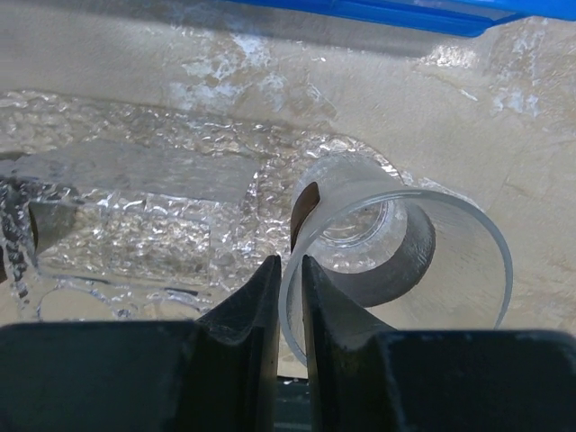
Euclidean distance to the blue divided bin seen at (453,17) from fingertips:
14.6 centimetres
